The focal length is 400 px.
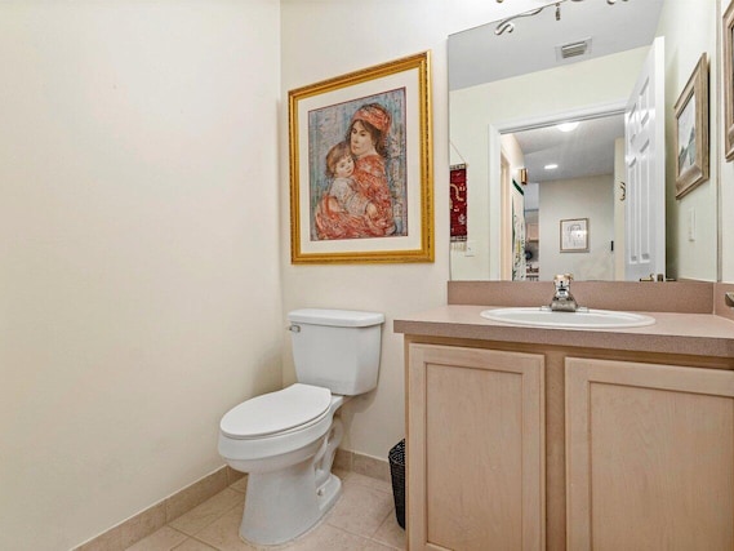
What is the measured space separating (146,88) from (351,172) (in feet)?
2.99

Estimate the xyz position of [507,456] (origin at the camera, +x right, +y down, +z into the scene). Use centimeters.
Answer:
(40, 51, 113)

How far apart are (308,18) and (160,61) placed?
85cm

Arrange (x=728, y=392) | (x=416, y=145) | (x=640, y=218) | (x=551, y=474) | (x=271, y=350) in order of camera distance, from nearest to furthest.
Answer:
(x=728, y=392) → (x=551, y=474) → (x=640, y=218) → (x=416, y=145) → (x=271, y=350)

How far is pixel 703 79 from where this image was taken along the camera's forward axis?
125cm

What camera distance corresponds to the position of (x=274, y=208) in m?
2.18

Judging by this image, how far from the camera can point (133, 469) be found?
1524 millimetres

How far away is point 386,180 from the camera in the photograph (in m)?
1.89

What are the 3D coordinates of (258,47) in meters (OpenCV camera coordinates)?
(-0.55, -1.17, 2.07)

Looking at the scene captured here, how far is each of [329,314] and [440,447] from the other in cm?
85

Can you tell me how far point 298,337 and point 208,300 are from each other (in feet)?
1.45

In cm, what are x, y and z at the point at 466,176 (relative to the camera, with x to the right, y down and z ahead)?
(42, -42, 173)

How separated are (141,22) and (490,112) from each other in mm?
1424

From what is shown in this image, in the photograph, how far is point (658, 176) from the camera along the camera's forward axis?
1414 millimetres

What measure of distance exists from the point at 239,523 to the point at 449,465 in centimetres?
96

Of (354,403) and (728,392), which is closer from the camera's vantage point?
(728,392)

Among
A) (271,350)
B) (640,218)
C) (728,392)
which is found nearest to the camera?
(728,392)

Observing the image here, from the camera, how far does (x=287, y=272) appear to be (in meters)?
2.21

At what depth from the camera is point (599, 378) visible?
101 centimetres

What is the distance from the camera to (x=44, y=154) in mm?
1285

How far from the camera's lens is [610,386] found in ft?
3.29

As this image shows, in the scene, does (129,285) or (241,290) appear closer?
(129,285)
